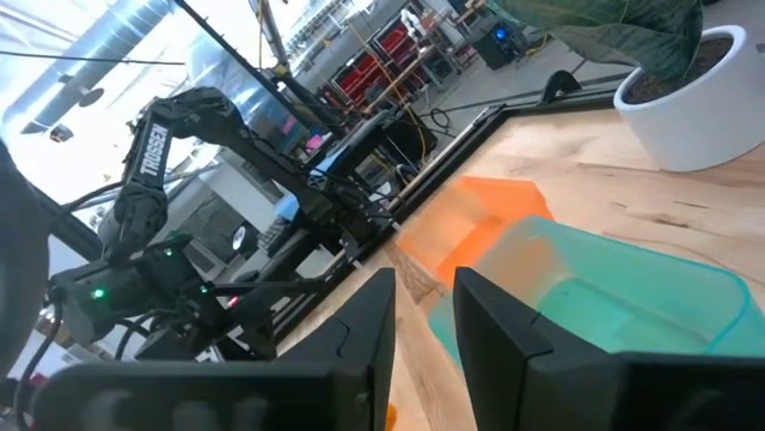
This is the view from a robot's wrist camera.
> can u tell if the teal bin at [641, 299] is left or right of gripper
right
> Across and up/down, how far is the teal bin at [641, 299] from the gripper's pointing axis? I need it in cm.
Right by 16.7 centimeters; down by 9.0 centimeters.
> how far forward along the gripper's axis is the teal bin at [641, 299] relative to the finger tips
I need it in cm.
Approximately 13.2 centimeters.
